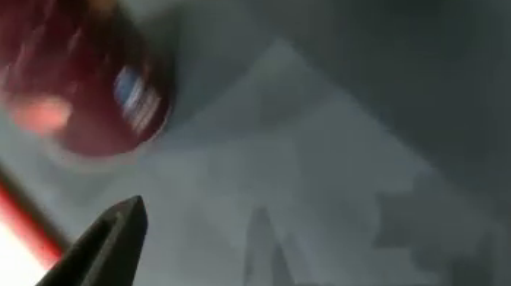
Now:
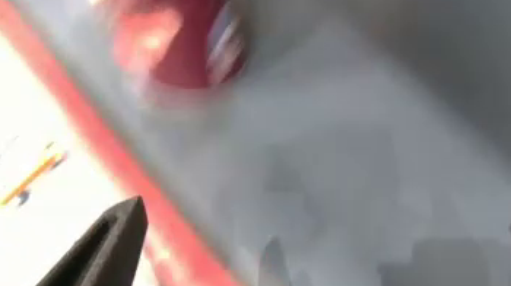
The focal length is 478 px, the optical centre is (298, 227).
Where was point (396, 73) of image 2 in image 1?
[346, 105]
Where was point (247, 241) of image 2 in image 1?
out of view
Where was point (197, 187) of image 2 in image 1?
hidden
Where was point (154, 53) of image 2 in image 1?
[48, 122]
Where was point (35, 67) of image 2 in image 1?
out of view
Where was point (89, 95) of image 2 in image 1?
out of view
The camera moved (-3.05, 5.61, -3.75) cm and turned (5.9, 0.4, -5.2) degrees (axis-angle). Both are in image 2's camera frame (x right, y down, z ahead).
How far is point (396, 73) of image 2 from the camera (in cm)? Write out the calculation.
Same point in image 1: (346, 105)
Lens distortion: small
With the camera's turn undone = (346, 105) rotated by (-5.9, -0.4, 5.2) degrees = (350, 161)
Parallax in y = 161 - 73 = 88 px
Pixels from centre = 161 - 227 = -66 px
Depth = (focal length · move down - pixels from centre · move ahead) / parallax = (478 · 5.61 - (-66) · (-3.75)) / 88 = (2681.58 - 247.5) / 88 = 2434.08 / 88 = 27.7 cm
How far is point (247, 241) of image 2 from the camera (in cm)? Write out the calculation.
Same point in image 1: out of view, so can't triangulate
Depth ≈ 24.3 cm
